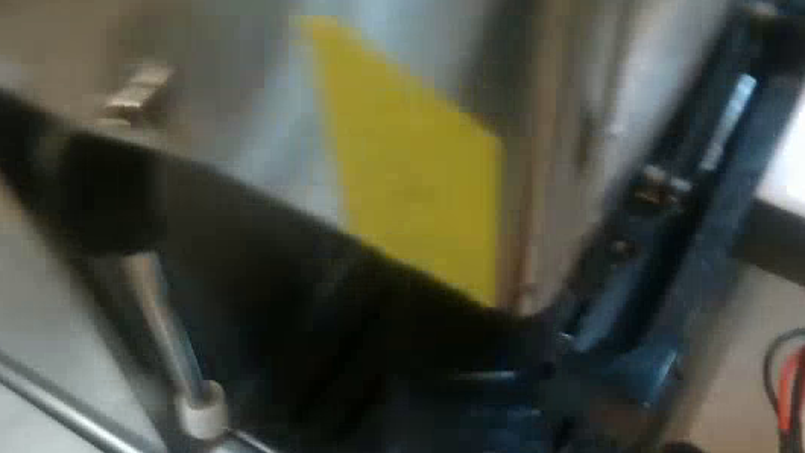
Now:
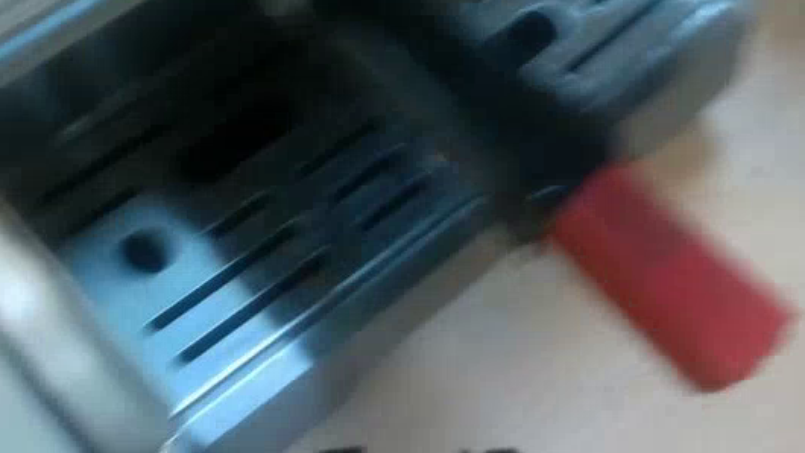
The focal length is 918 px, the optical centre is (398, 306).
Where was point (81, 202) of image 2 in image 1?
[329, 407]
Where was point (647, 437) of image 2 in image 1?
out of view
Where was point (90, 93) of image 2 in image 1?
[302, 297]
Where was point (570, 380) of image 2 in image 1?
out of view
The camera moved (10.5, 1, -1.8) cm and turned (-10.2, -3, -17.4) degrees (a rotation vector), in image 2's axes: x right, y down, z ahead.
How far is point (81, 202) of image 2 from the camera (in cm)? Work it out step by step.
Same point in image 1: (329, 407)
Lens distortion: small
With the camera's turn undone = (329, 407) rotated by (10.2, 3, 17.4) degrees = (374, 228)
Disparity in x = 374 - 81 = 293 px
Pixels from centre = 374 - 398 = -24 px
Depth = (focal length * move right - pixels from centre * move ahead) / disparity = (918 * 10.5 - (-24) * (-1.8)) / 293 = (9639 - 43.2) / 293 = 9595.8 / 293 = 32.8 cm
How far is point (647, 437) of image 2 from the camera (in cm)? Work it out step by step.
Same point in image 1: out of view, so can't triangulate
Depth ≈ 36.9 cm
